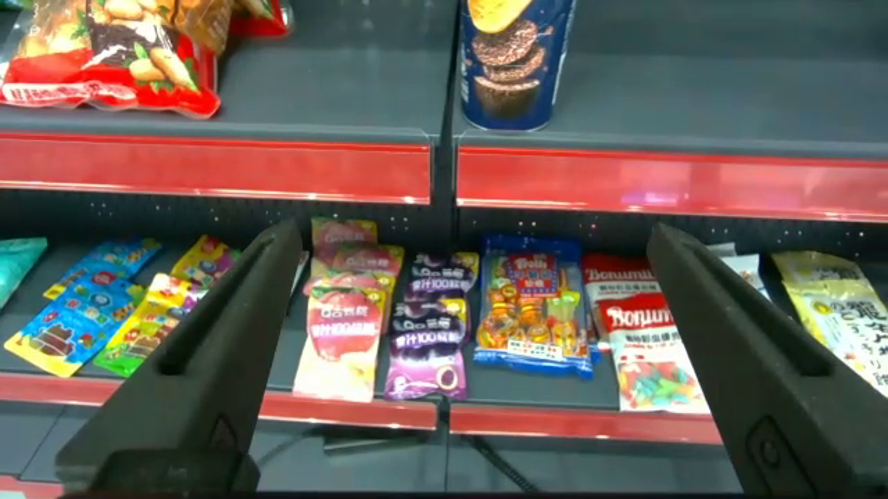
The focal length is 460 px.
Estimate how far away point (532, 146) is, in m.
0.30
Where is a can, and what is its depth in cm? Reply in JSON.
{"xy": [516, 29], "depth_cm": 26.1}
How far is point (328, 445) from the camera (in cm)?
92.0
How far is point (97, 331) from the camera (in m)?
0.70
